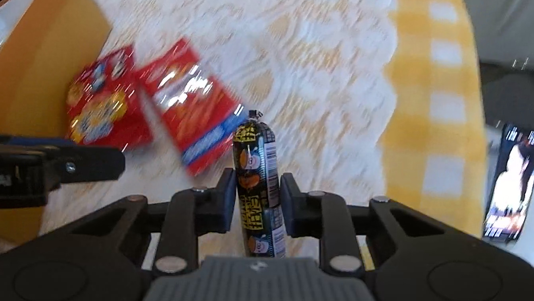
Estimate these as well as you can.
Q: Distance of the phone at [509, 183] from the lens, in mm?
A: 270 mm
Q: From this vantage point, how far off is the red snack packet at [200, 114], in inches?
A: 9.0 in
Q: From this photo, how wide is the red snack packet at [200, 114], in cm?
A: 5.6 cm
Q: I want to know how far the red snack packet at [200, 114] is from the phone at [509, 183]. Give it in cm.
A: 37.8 cm
